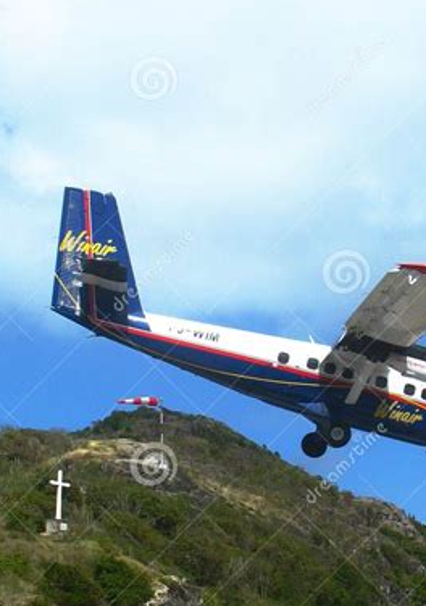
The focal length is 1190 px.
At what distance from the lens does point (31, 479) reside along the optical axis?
69700mm

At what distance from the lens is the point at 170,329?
3063 centimetres

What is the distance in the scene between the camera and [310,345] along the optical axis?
30.7 metres

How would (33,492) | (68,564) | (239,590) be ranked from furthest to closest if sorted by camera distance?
(239,590) → (33,492) → (68,564)

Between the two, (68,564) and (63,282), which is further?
(68,564)

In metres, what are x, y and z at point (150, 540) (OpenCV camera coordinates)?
(-3.84, 14.66, 72.96)

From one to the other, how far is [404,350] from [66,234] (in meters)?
9.31

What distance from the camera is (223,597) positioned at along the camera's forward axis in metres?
74.9

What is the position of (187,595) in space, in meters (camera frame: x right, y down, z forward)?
(-1.38, 15.99, 64.39)

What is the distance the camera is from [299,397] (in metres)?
30.4

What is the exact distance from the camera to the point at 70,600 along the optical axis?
162ft

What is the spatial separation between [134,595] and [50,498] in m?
11.3

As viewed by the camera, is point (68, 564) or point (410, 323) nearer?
point (410, 323)

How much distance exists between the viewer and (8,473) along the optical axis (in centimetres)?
7257

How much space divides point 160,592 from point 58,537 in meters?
6.43

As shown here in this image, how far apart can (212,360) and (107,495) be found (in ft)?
163

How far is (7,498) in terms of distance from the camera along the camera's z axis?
62002 mm

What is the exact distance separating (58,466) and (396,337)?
4788 centimetres

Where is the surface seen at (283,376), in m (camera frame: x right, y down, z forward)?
(1.79, 1.87, 30.36)

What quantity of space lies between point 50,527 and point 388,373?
101 ft

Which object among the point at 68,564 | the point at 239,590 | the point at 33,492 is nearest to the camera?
the point at 68,564

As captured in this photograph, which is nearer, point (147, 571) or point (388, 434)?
point (388, 434)

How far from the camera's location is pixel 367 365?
3014 cm
